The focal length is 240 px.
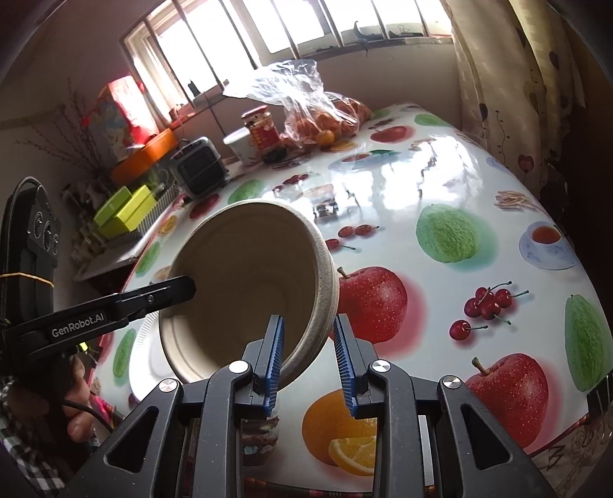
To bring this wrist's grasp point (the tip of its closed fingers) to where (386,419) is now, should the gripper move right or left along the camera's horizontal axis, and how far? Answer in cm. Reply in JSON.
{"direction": "right", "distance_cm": 2.2}

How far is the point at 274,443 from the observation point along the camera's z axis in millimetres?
145

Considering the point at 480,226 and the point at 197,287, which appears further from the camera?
the point at 480,226

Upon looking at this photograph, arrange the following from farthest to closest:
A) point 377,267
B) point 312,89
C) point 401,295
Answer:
point 312,89 > point 377,267 > point 401,295

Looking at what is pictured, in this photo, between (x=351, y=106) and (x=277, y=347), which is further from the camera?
(x=351, y=106)

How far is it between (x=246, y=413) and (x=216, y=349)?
10.6 centimetres

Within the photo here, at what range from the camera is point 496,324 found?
13.9 centimetres

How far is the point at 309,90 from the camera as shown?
460 mm

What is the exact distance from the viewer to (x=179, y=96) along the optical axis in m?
0.64

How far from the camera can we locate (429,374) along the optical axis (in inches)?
5.64

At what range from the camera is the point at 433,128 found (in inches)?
14.49

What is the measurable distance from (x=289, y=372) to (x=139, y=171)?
34.34 inches

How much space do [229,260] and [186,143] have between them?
0.49 meters

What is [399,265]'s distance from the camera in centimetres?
21.8

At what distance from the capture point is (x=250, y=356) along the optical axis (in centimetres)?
8.6

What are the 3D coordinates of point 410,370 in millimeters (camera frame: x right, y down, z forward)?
(78, 83, 152)

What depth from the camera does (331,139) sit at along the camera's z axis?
45.9cm

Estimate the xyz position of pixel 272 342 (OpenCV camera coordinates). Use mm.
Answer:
(-14, 35, 95)

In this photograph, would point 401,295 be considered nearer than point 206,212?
Yes

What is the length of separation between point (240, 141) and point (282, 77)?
19.8 centimetres

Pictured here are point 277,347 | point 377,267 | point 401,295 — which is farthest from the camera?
point 377,267

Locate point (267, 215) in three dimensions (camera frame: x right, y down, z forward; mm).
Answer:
(-26, -31, 157)

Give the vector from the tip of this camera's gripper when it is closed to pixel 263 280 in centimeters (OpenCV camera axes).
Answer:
(-3.3, -2.2, 4.8)

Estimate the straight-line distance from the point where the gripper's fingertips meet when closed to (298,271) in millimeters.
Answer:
43

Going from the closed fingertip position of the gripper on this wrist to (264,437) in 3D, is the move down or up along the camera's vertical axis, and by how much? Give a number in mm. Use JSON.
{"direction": "down", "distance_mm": 107}

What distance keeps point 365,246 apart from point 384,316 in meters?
0.09

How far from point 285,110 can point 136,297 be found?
525 mm
